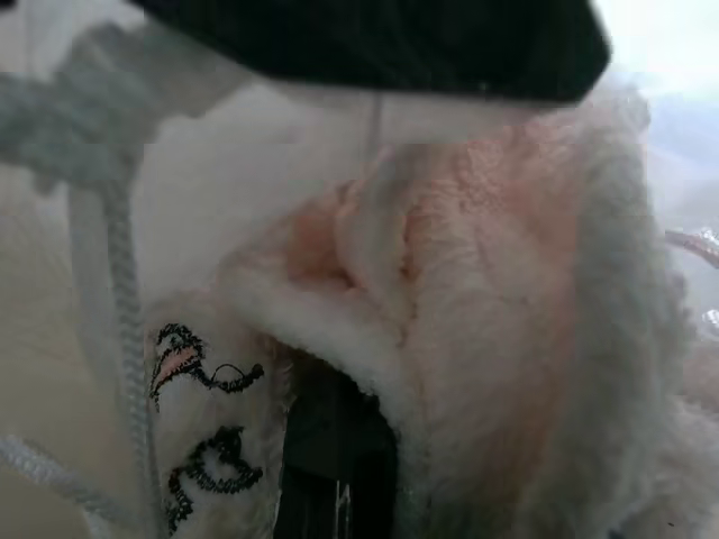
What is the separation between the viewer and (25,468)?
94mm

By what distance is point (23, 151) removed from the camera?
9.1 cm

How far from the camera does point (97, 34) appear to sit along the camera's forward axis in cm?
9.1

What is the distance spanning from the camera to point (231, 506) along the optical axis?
0.286 ft

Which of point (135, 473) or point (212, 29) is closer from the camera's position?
point (212, 29)

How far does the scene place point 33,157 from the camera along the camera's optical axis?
0.091m

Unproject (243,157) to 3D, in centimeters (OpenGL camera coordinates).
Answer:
(-3.7, 3.8, -14.9)

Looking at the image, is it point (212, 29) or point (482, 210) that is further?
point (482, 210)

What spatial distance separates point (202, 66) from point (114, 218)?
0.054m

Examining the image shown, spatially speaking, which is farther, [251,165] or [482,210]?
[251,165]

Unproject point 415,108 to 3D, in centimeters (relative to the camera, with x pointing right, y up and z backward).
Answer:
(1.3, 3.4, -9.4)

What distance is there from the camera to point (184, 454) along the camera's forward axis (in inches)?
3.20

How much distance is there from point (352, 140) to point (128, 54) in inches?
2.06

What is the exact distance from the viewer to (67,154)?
9.4 cm

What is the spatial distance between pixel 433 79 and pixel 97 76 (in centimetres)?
7.9

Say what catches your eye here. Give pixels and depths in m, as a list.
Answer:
- towel (493,292): 0.071 m

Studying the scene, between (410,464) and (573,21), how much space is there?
0.222 feet

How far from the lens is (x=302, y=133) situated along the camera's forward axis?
132mm
